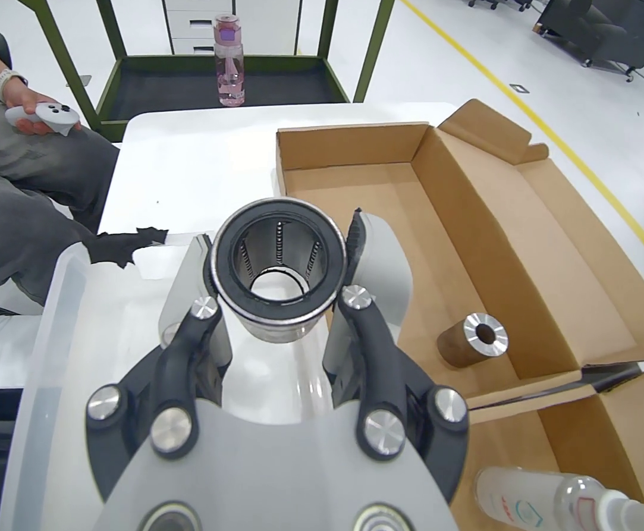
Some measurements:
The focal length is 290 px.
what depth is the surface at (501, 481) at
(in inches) The camera sees the surface at (501, 481) at a depth of 9.0 in.
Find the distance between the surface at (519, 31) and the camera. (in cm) Looking through the camera, the surface at (519, 31) is about 267.6 cm away.
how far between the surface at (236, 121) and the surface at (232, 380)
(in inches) The real-world distance between the surface at (236, 121) and the surface at (232, 380) is approximately 15.3 in.
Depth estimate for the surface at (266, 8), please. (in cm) The surface at (266, 8) appears at a camera distance of 143.9 cm.
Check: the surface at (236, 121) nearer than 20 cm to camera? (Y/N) N
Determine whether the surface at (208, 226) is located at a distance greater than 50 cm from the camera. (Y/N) N
